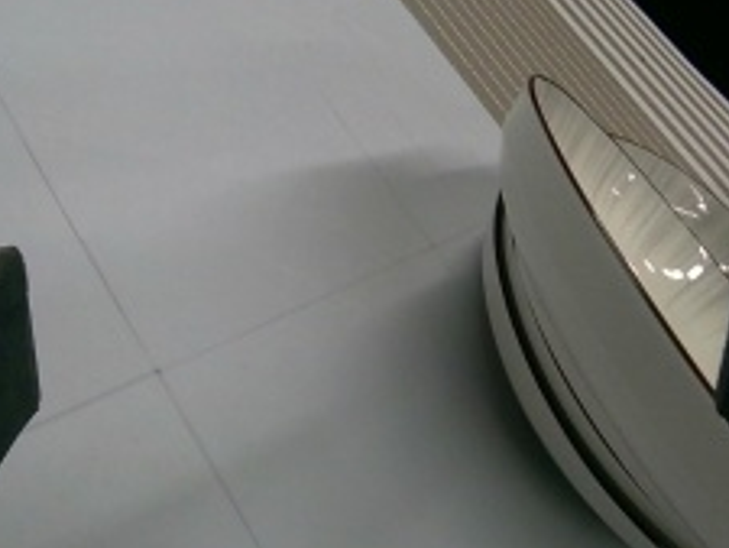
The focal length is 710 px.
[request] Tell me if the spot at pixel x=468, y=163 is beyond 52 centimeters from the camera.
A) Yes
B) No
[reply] B)
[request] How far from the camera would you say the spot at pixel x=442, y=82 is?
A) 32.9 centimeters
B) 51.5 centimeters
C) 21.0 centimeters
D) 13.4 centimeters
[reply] A)
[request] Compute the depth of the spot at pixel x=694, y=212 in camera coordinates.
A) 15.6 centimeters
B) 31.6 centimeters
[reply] B)
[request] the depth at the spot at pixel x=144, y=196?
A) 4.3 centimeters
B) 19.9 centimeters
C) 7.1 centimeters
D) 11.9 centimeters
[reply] B)
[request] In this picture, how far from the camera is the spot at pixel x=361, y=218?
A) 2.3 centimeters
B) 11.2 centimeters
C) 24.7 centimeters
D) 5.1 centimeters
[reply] C)
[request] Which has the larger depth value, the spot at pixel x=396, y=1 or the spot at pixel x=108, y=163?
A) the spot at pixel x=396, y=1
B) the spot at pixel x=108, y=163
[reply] A)
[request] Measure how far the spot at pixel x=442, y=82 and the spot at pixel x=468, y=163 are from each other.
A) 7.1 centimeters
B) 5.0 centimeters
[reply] B)
